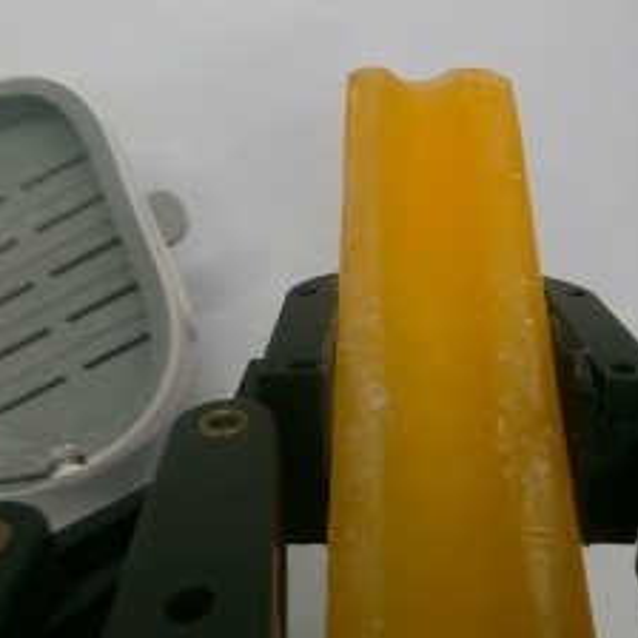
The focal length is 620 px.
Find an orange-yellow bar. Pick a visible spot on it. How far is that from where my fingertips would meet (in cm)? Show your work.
Where the fingertips would meet: pixel (451, 353), depth: about 11.2 cm
Orange-yellow bar: pixel (457, 571), depth: about 7.2 cm
Ahead = object depth - fingertip depth = 7.2 - 11.2 = -4.0 cm
Right of the fingertips: about -0.3 cm
Down from the fingertips: about 2.5 cm
Distance = sqrt(ahead^2 + right^2 + down^2) = sqrt((-4.0)^2 + (-0.3)^2 + 2.5^2) = 4.7 cm
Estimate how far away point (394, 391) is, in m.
0.083
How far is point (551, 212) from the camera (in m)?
0.264
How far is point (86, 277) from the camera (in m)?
0.191
